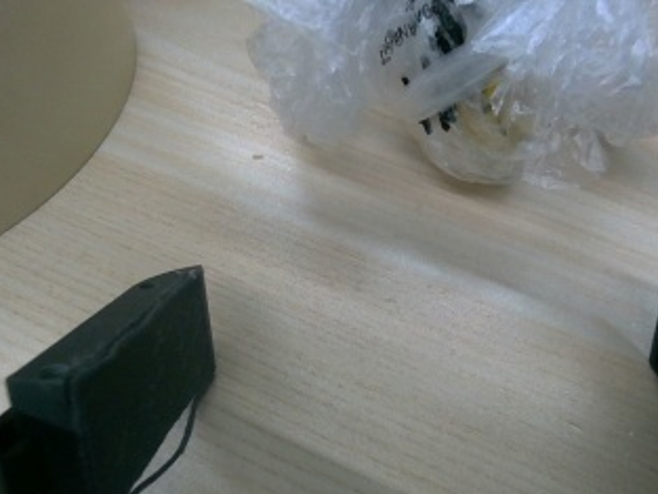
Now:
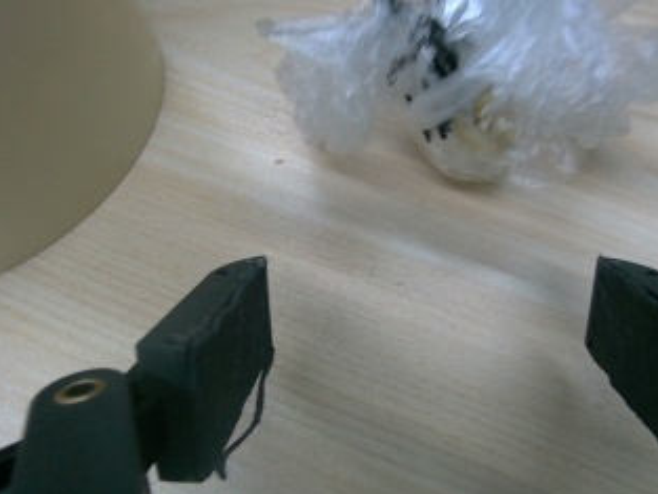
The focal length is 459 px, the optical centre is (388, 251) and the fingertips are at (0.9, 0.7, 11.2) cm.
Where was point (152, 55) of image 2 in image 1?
[123, 37]
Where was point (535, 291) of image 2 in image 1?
[549, 312]
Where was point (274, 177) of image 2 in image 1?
[251, 174]
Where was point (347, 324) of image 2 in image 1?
[326, 347]
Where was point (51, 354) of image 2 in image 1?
out of view
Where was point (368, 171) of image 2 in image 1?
[359, 170]
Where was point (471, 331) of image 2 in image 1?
[474, 359]
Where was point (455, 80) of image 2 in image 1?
[461, 55]
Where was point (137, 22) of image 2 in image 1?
[110, 3]
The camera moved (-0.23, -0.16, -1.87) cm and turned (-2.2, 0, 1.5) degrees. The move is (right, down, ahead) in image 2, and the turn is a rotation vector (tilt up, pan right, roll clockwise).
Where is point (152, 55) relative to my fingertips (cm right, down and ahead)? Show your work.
Same point in image 1: (123, 37)
Lens distortion: small
With the camera's turn undone = (123, 37) rotated by (2.2, 0, -1.5) degrees = (112, 22)
Parallax in x = 112 - 152 = -40 px
Pixels from centre = 112 - 388 = -276 px
Depth = (focal length * move right - pixels from centre * move ahead) / parallax = (459 * (-0.23) - (-276) * (-1.87)) / (-40) = (-105.57 - 516.12) / (-40) = -621.69 / (-40) = 15.5 cm
Right of the camera = (x - centre x) * depth / focal length = (152 - 388) * 15.5 / 459 = -8.0 cm
Down from the camera = (y - centre y) * depth / focal length = (55 - 251) * 15.5 / 459 = -6.6 cm
Offset = (right, down, depth) - fingertips = (-8.0, -6.6, 15.5) - (0.9, 0.7, 11.2) = (-8.9, -7.3, 4.3) cm
Between the fingers? no
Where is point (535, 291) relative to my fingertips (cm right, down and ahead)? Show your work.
Same point in image 1: (549, 312)
Lens distortion: small
With the camera's turn undone = (549, 312) rotated by (2.2, 0, -1.5) degrees = (550, 290)
Parallax in x = 550 - 535 = 15 px
Pixels from centre = 550 - 388 = 162 px
Depth = (focal length * move right - pixels from centre * move ahead) / parallax = (459 * (-0.23) - 162 * (-1.87)) / 15 = (-105.57 - (-302.94)) / 15 = 197.37 / 15 = 13.2 cm
Right of the camera = (x - centre x) * depth / focal length = (535 - 388) * 13.2 / 459 = 4.2 cm
Down from the camera = (y - centre y) * depth / focal length = (291 - 251) * 13.2 / 459 = 1.2 cm
Offset = (right, down, depth) - fingertips = (4.2, 1.2, 13.2) - (0.9, 0.7, 11.2) = (3.3, 0.5, 2.0) cm
Between the fingers? no
